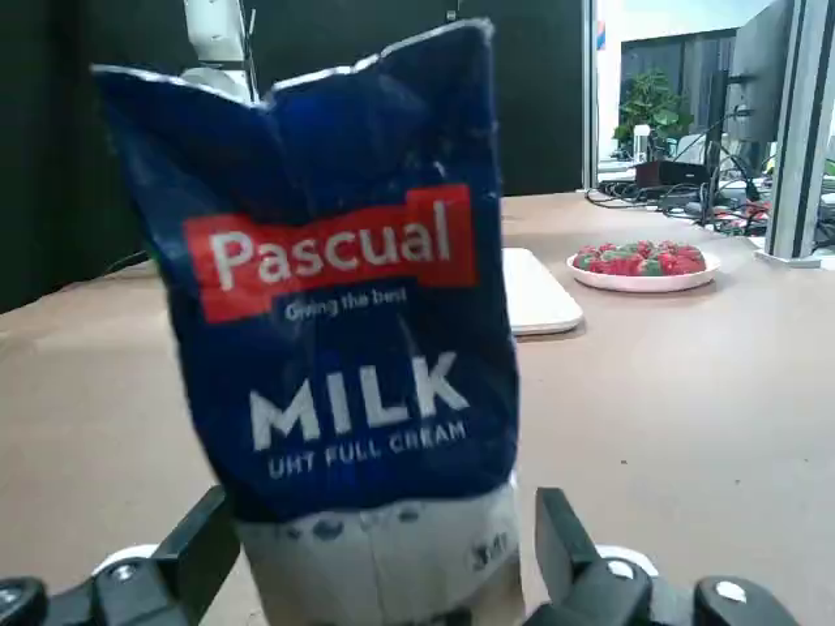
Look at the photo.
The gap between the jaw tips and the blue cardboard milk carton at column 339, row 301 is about 8 centimetres.
